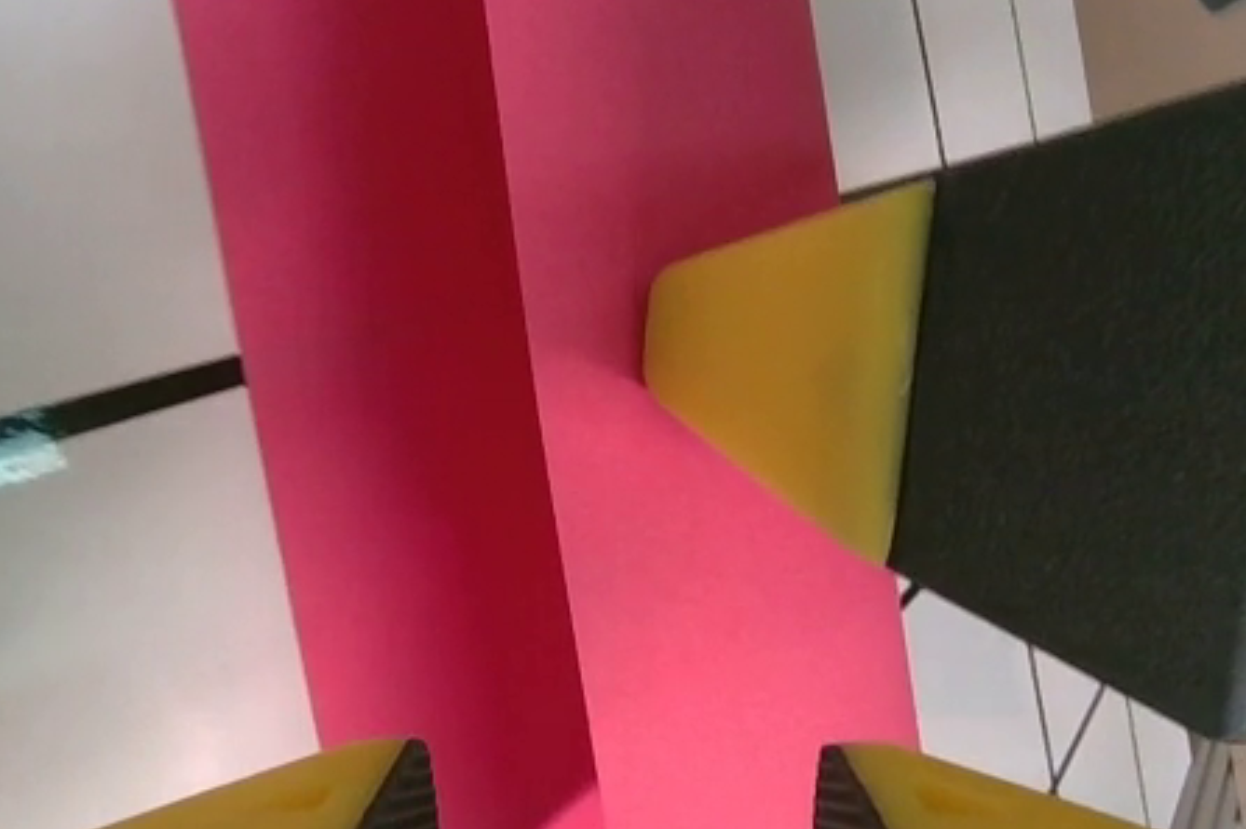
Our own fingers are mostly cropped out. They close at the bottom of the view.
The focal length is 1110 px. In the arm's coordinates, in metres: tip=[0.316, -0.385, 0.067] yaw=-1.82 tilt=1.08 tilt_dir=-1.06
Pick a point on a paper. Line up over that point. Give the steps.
Paper: at (643, 272)
Going straight down, the gripper lands at: (230, 741)
Error right in the image ≈ 0.024 m
Error up in the image ≈ 0.055 m
Image right, in the arm's axes = (cos(yaw), sin(yaw)) = (cos(-1.82), sin(-1.82)) = (-0.247, -0.969)
Image up, in the arm's axes = (-sin(yaw), cos(yaw)) = (0.969, -0.247)
Move = error right × image right + error up × image up = 0.024 × (-0.247, -0.969) + 0.055 × (0.969, -0.247) = (0.047, -0.037) m
Target = tip + move = (0.316, -0.385) + (0.047, -0.037) = (0.363, -0.422) m
Distance to move = √(0.047² + (-0.037)²) = 0.060 m
Lined up before the move (within 0.02 m)? 0.060 ≥ 0.02, so no
